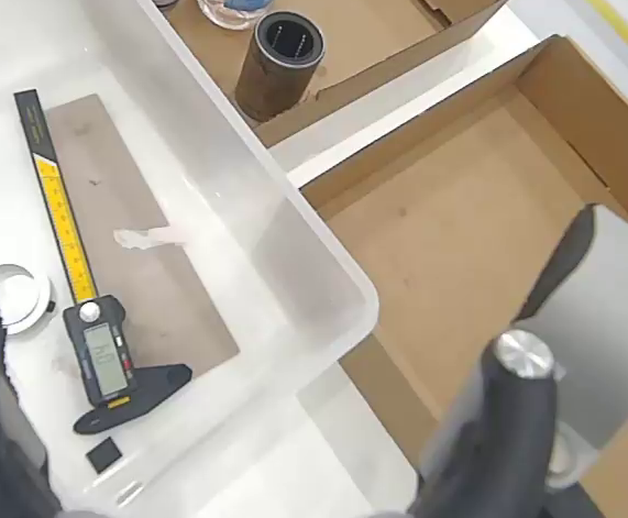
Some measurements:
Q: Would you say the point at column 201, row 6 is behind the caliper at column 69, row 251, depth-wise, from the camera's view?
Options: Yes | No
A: Yes
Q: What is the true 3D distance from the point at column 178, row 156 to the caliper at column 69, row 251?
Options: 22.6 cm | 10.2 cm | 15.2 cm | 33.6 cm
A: 10.2 cm
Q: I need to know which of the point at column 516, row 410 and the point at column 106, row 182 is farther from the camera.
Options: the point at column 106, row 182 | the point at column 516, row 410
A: the point at column 106, row 182
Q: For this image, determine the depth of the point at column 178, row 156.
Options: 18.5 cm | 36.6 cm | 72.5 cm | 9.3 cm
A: 36.6 cm
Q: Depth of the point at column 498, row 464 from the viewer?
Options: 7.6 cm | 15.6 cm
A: 7.6 cm
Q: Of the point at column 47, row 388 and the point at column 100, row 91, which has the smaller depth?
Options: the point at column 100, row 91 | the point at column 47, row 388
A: the point at column 47, row 388
